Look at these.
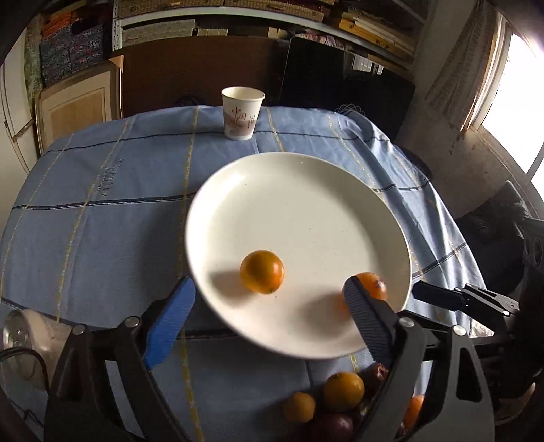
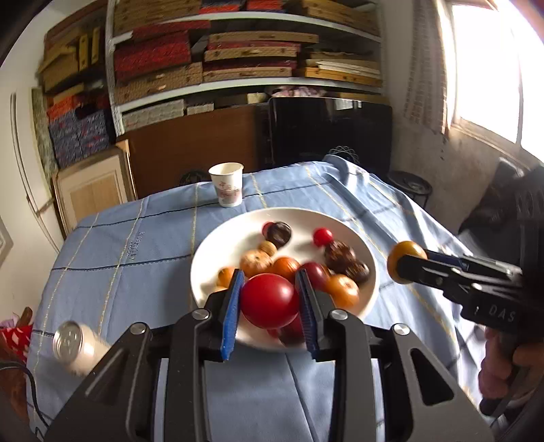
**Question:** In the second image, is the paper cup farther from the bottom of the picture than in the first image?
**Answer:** no

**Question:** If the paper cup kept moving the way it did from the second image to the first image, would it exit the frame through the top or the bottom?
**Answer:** the top

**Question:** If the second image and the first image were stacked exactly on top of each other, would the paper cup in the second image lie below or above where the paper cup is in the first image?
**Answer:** below

